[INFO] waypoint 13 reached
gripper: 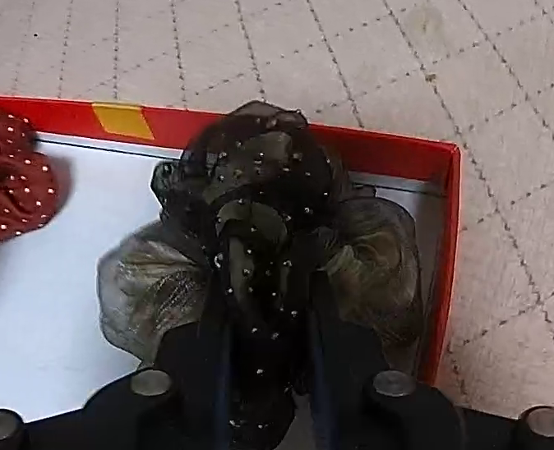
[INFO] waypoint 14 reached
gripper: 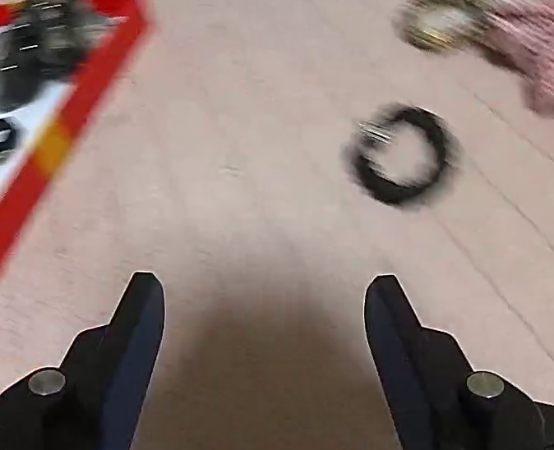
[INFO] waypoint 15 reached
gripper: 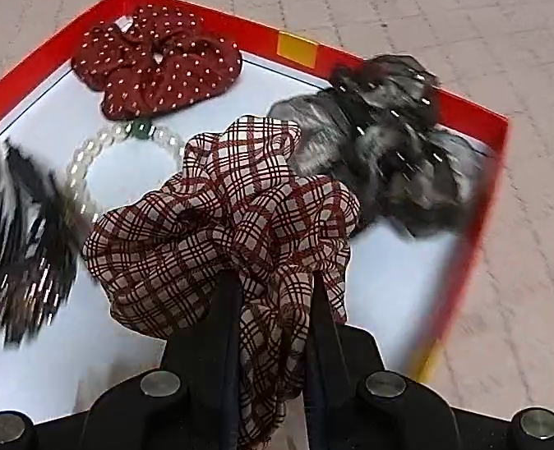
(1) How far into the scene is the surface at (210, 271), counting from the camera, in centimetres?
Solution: about 12.3 centimetres
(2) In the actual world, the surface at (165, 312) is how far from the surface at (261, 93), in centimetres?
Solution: about 18.0 centimetres
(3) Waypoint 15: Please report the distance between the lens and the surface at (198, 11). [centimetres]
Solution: about 28.6 centimetres
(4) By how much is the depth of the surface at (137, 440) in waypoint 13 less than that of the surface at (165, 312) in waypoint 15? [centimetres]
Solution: 5.8 centimetres
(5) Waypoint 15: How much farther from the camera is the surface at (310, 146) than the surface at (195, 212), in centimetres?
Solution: about 9.2 centimetres
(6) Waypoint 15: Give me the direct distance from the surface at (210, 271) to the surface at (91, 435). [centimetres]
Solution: about 6.0 centimetres
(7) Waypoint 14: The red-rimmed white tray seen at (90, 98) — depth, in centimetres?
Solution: about 28.4 centimetres
